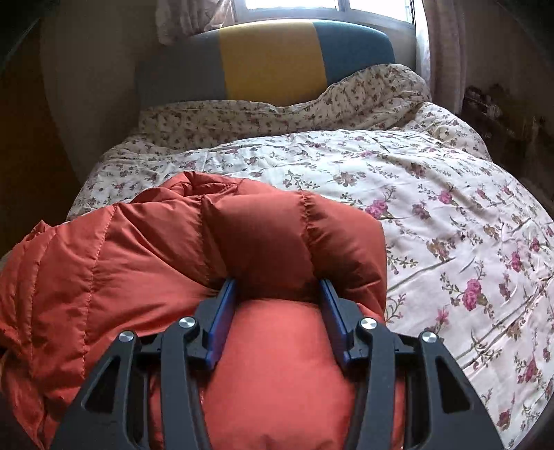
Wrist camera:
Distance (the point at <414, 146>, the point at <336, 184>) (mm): 346
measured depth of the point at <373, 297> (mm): 100
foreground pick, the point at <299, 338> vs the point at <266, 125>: point at <299, 338>
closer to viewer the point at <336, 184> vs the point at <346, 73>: point at <336, 184>
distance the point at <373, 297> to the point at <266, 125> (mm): 714
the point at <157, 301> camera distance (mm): 97
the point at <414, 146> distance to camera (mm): 391
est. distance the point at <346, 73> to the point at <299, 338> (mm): 921
